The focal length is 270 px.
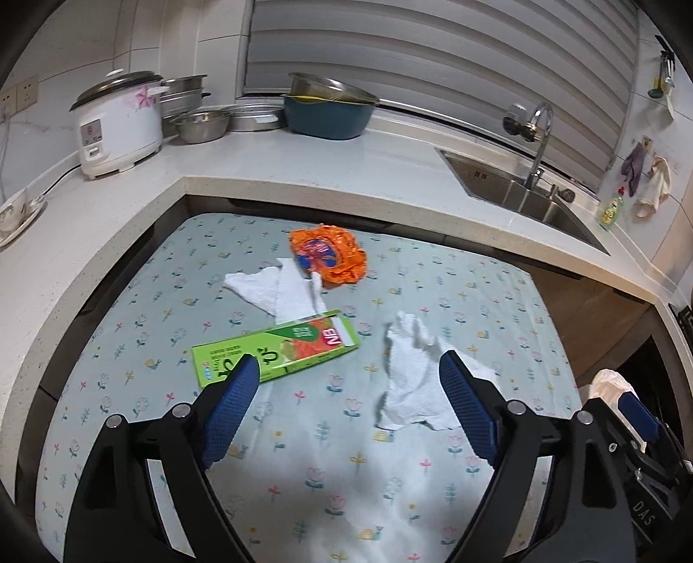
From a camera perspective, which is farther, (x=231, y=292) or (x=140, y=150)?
(x=140, y=150)

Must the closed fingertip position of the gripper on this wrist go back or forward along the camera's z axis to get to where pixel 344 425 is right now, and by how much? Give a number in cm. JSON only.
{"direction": "forward", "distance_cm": 8.8}

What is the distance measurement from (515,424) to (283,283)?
0.299m

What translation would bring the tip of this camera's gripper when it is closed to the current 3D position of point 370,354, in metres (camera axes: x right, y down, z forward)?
(0.025, 0.045, 0.150)

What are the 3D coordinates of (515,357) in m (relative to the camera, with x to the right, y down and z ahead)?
(0.223, 0.103, 0.294)

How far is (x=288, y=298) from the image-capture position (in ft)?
1.019

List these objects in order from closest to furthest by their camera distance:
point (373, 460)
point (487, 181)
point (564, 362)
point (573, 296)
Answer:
point (373, 460)
point (564, 362)
point (573, 296)
point (487, 181)

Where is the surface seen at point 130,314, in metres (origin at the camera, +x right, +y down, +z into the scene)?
(-0.285, 0.044, 0.263)

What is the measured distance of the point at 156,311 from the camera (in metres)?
0.275

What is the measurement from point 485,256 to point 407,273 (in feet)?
0.628

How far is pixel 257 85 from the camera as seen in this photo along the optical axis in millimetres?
768

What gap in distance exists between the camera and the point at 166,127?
55.4cm

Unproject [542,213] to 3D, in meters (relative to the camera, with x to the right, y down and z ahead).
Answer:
(0.750, -0.258, 0.802)

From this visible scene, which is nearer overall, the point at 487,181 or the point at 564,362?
the point at 564,362

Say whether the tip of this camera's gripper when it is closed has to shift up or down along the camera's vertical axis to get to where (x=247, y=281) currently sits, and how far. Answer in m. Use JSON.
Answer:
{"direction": "up", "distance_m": 0.034}

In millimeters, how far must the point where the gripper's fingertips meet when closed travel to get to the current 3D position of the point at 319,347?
129

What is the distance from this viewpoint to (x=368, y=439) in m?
0.212

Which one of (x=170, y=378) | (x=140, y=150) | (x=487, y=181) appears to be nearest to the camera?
(x=170, y=378)

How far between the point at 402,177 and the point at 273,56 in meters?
0.736

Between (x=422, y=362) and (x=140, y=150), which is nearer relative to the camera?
(x=422, y=362)

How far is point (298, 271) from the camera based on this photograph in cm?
36.3

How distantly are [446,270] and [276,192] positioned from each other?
0.306 metres

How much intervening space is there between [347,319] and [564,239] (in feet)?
1.846

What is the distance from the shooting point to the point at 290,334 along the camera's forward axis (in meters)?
0.256

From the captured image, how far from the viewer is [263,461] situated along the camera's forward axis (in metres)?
0.182

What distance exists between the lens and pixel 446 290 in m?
0.372

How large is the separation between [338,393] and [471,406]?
18.3 centimetres
